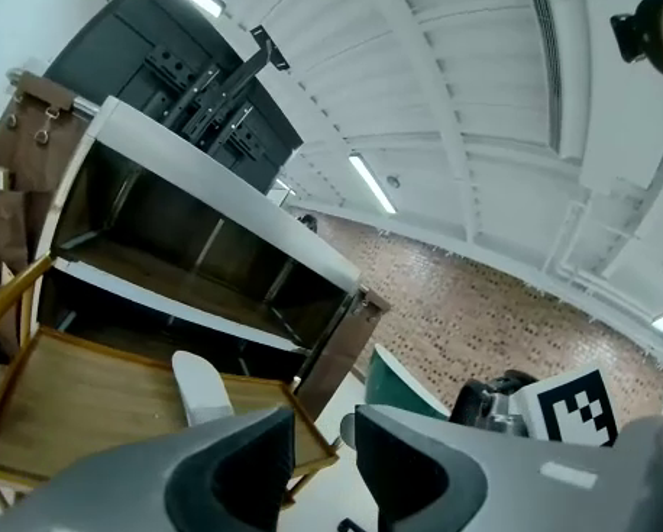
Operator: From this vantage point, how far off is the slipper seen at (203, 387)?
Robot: 14.2 inches.
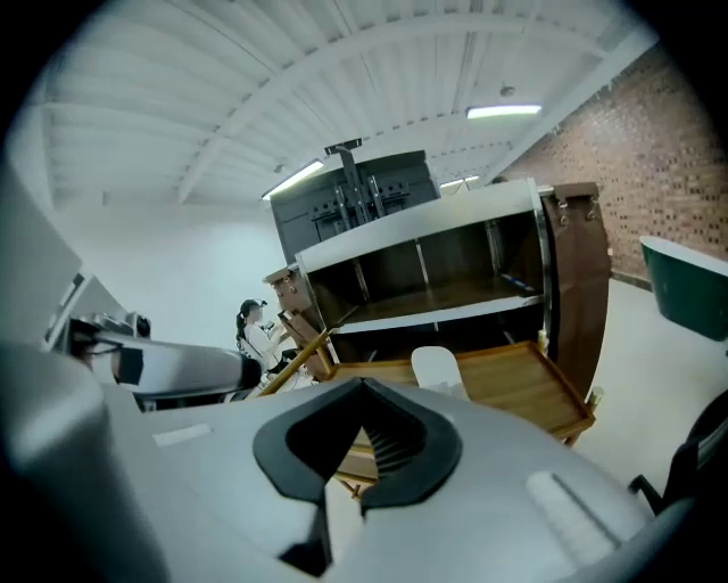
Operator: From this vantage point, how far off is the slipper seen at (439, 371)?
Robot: 15.2 inches.
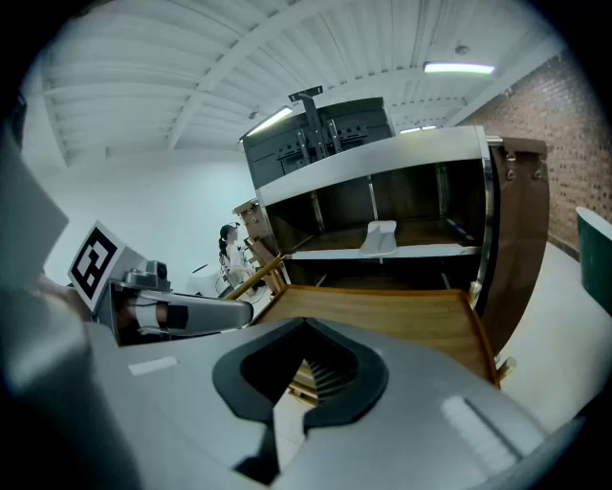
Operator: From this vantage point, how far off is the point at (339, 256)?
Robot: 20.3 inches.
